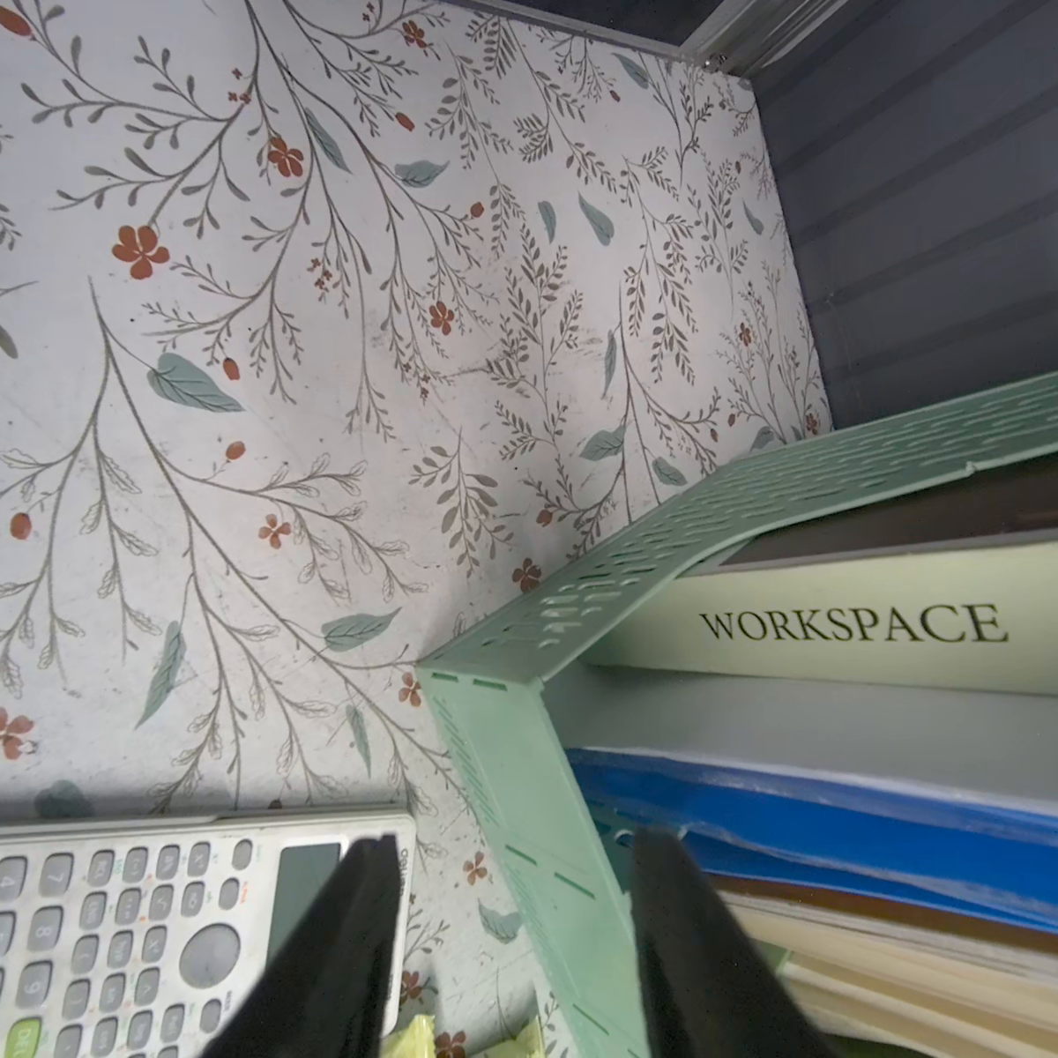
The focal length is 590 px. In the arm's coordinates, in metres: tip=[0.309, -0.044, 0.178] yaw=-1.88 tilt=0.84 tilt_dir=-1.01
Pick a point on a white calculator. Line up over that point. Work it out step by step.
White calculator: pixel (74, 935)
Where the gripper would land: (255, 720)
Gap right in the image ≈ -0.052 m
Gap up in the image ≈ -0.054 m
Image right, in the arm's axes = (cos(yaw), sin(yaw)) = (cos(-1.88), sin(-1.88)) = (-0.304, -0.953)
Image up, in the arm's axes = (-sin(yaw), cos(yaw)) = (0.953, -0.304)
Move = gap right · image right + gap up · image up = -0.052 · (-0.304, -0.953) + (-0.054) · (0.953, -0.304) = (-0.036, 0.066) m
New position = tip + move = (0.309, -0.044) + (-0.036, 0.066) = (0.273, 0.022) m
Length of the move = √((-0.036)² + 0.066²) = 0.075 m
Lined up before moving (within 0.02 m)? 0.075 ≥ 0.02, so no
